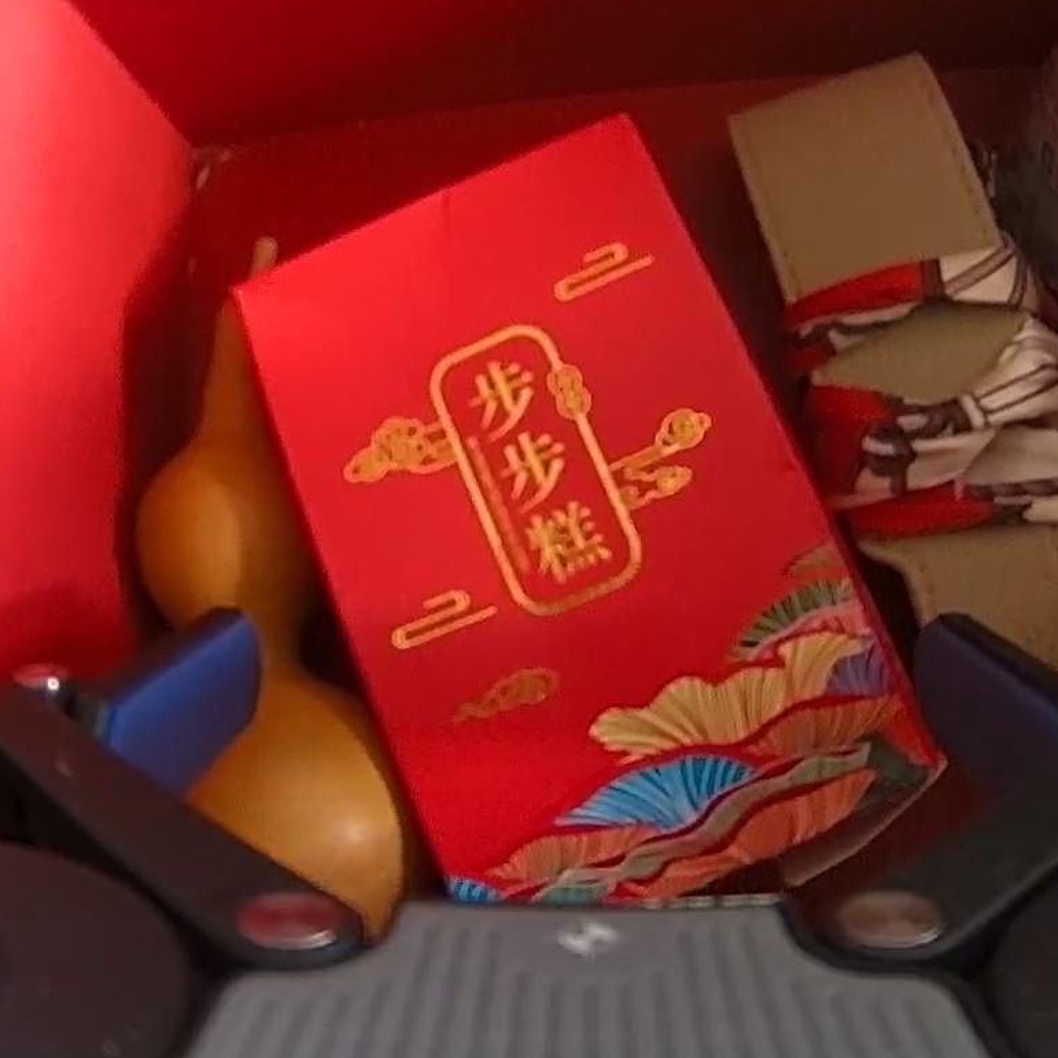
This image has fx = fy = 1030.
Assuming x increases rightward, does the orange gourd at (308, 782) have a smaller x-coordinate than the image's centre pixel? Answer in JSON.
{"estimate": "yes"}

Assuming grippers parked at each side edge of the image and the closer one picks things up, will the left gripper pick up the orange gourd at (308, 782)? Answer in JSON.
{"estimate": "yes"}

